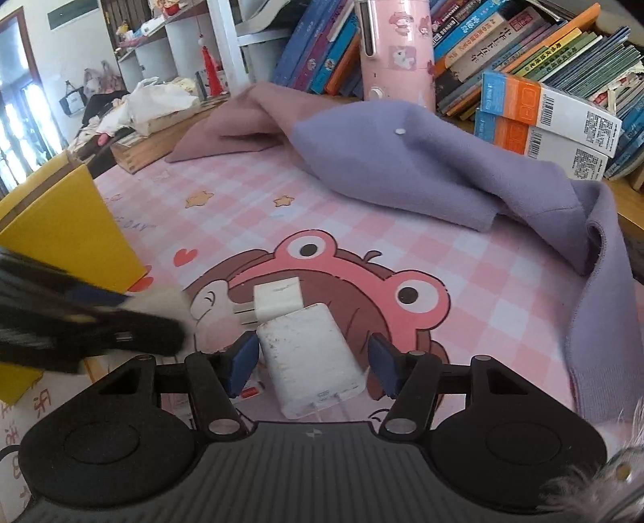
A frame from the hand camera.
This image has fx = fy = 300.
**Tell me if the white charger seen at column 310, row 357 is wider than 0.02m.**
yes

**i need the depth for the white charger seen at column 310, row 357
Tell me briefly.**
The white charger seen at column 310, row 357 sits 145mm from the camera.

